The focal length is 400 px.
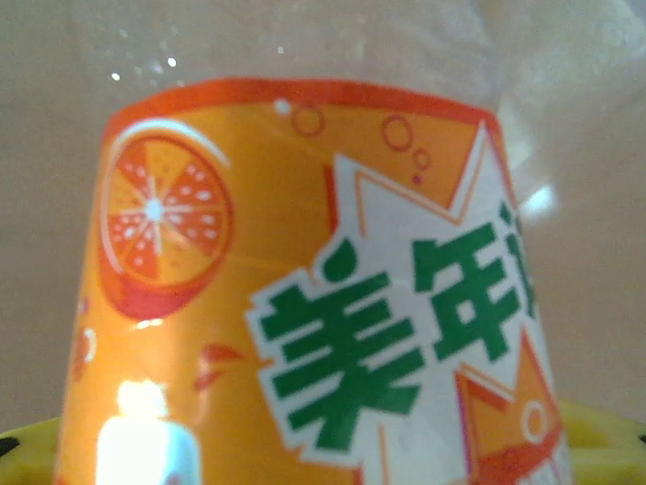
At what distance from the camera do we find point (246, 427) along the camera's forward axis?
0.047 meters

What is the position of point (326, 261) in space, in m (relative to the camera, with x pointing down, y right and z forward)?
(0.002, 0.000, 0.052)

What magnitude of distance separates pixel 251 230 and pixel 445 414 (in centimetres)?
3.5

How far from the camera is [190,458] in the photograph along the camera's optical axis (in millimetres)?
49

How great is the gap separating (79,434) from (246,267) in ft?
0.110

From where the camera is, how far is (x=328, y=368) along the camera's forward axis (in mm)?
50

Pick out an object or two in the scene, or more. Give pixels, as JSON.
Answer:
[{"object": "orange-labelled bottle", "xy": [302, 282]}]

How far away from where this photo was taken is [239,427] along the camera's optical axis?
48 millimetres

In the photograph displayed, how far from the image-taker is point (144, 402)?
0.051 metres

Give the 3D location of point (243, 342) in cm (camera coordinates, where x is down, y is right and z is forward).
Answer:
(1.2, -1.0, 5.0)

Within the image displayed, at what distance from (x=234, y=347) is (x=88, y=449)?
2.5 centimetres

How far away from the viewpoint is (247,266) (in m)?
0.052

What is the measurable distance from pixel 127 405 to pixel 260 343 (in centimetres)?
2.0

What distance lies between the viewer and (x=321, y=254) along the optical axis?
5.3 cm

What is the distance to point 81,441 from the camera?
0.177 feet
